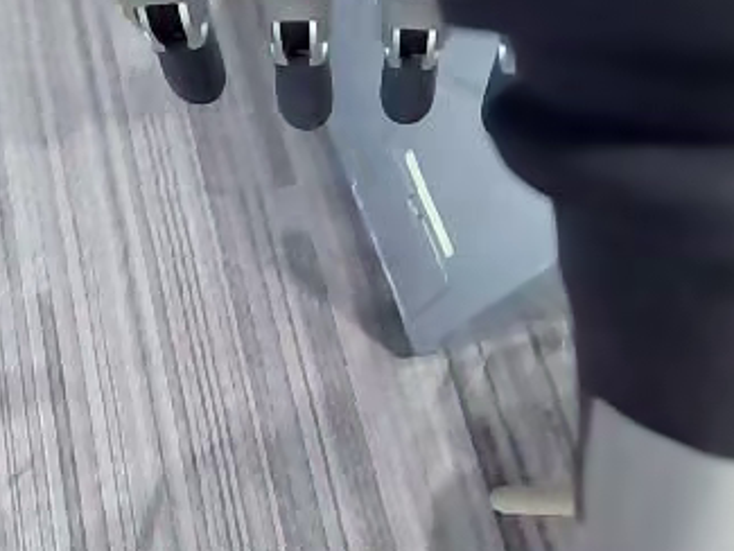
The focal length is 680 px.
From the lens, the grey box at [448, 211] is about 523 mm away.
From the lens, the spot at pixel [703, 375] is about 62 mm away.
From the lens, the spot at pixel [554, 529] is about 657 mm away.
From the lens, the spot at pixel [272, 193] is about 679 mm away.
